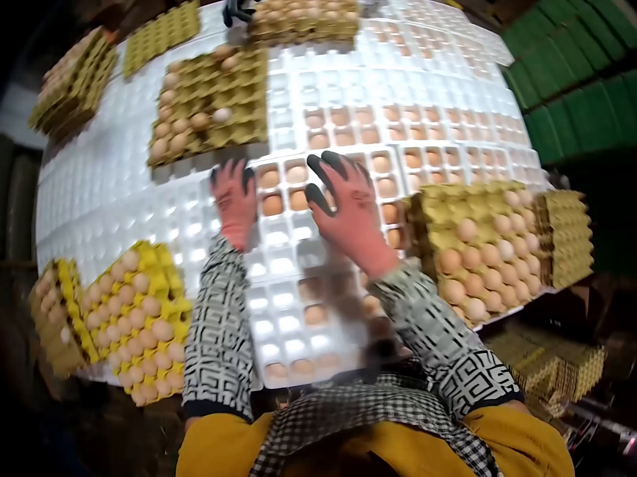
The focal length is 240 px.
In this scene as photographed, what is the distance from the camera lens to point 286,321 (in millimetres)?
524

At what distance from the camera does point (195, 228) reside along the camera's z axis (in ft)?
1.519

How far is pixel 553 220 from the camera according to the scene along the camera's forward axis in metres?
0.450

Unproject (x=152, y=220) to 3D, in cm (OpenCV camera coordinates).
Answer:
(-39.2, -4.6, 47.7)

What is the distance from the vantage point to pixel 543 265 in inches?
19.32

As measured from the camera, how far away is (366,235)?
281mm

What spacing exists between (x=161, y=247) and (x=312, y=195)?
347 mm

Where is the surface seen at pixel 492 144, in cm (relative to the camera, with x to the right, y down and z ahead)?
(48.4, -27.6, 52.4)

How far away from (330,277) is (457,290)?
0.249 metres

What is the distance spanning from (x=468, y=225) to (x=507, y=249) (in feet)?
0.361

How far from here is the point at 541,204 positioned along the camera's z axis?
478 mm

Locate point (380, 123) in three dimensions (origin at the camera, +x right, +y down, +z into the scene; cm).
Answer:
(13.6, -26.7, 50.4)

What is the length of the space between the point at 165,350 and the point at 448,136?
31.32 inches

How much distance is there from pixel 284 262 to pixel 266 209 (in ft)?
0.381

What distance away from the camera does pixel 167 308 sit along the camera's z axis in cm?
37.1

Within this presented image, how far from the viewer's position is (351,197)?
0.920 ft

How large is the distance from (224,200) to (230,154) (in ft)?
0.444

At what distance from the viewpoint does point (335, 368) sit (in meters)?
0.466
